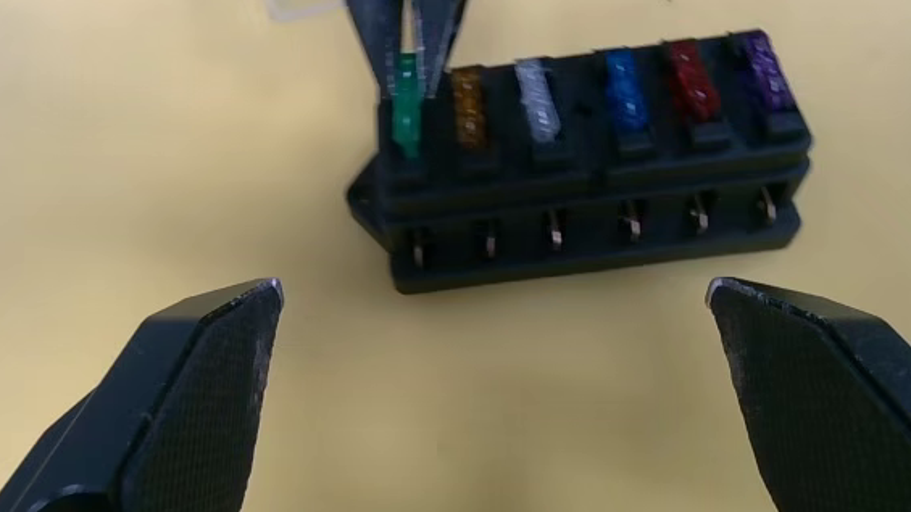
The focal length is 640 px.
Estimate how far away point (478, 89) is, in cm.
14.3
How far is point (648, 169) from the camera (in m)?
0.134
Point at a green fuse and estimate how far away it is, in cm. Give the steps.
Location: (407, 89)
Endpoints: (406, 53), (406, 156)
Size in the image = 156 - 53 = 103 px
True size ≈ 2.1 cm
Depth = focal length * true size / size in the image = 640 * 2.1 / 103 = 13.0 cm
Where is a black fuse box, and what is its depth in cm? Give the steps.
Location: (607, 195)
Endpoints: (348, 191), (810, 134)
Size in the image = sqrt((810 - 348)^2 + (191 - 134)^2) = 466 px
True size ≈ 10.8 cm
Depth = focal length * true size / size in the image = 640 * 10.8 / 466 = 14.8 cm
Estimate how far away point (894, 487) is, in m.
0.062
